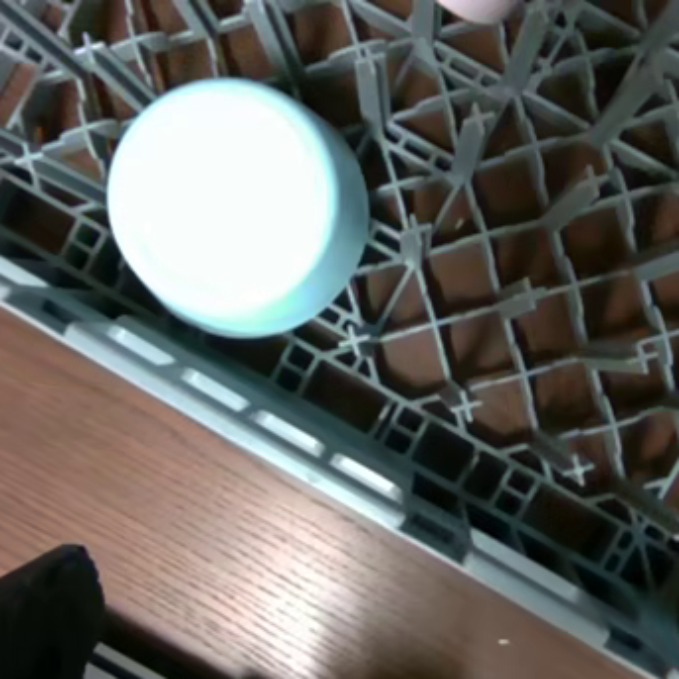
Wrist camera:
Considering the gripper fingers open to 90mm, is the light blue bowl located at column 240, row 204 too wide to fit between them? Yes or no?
Yes
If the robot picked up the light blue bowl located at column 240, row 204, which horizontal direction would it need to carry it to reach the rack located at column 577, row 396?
Right
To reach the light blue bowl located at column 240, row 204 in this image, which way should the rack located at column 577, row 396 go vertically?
Up
